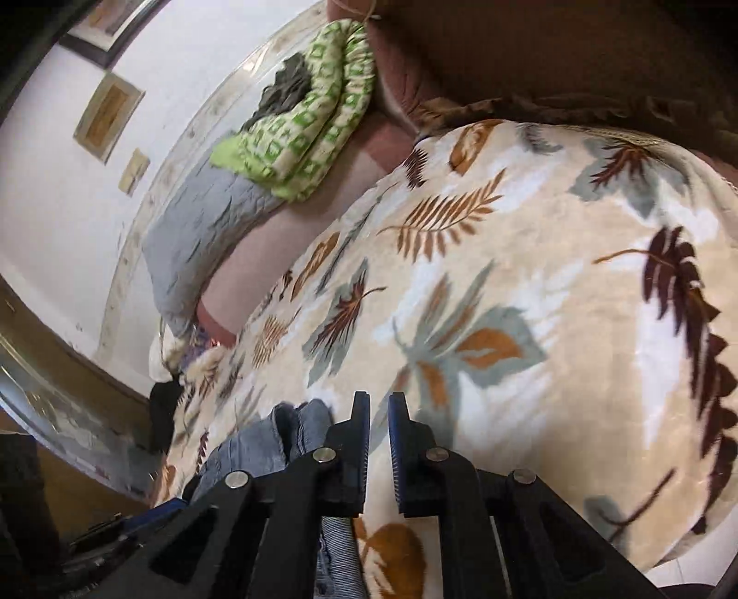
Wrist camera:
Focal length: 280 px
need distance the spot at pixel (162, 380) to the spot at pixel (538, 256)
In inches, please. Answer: Around 46.5 in, point to point.
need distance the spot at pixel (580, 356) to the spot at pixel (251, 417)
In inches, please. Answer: Around 17.4 in, point to point.
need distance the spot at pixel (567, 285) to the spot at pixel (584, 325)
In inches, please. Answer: Around 1.4 in, point to point.
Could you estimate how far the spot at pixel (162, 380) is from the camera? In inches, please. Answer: Roughly 33.6 in from the viewpoint.
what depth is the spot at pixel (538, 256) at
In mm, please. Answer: That's 185 mm.
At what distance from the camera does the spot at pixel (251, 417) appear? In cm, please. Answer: I'd estimate 41.0 cm.
